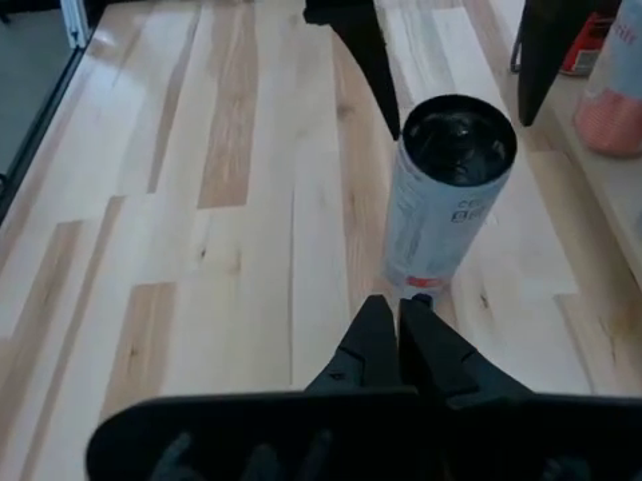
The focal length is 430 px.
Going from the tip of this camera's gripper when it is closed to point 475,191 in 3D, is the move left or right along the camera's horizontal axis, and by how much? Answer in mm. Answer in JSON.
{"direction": "right", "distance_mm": 55}

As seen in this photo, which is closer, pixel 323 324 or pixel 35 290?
pixel 323 324

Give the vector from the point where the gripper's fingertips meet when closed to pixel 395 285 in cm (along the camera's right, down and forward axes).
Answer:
(3.6, 1.4, 21.2)

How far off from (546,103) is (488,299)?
24.3 centimetres

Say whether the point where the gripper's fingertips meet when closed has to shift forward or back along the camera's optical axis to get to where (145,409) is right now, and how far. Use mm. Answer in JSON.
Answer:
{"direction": "back", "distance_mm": 70}

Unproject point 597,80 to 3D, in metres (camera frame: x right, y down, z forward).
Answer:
(0.200, -0.116, 0.296)

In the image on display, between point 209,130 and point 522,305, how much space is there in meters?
0.352

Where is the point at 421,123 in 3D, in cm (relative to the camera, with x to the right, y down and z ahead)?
(5.0, -5.8, 21.1)

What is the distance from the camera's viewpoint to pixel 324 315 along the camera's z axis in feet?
1.091

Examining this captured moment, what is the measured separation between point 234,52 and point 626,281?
0.493 m

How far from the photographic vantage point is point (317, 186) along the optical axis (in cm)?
40.7

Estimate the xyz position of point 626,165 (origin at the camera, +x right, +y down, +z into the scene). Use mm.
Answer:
(238, -59, 316)

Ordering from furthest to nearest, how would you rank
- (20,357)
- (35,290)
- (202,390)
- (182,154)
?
1. (182,154)
2. (35,290)
3. (20,357)
4. (202,390)

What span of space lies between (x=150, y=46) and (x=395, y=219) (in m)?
0.486

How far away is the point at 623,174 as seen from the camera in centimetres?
31.2

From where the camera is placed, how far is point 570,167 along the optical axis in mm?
380

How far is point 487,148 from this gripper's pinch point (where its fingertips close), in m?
0.131

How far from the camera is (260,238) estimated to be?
0.382 m

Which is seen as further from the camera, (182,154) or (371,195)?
(182,154)

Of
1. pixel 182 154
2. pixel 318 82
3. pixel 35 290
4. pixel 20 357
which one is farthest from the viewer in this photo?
pixel 318 82

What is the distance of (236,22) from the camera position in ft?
1.943

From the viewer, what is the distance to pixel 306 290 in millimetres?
348

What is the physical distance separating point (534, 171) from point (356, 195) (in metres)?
0.165

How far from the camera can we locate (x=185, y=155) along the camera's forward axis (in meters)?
0.453

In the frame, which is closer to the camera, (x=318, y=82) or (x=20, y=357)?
(x=20, y=357)

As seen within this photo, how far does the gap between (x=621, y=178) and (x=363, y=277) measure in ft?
0.695

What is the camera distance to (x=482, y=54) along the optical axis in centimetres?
49.0
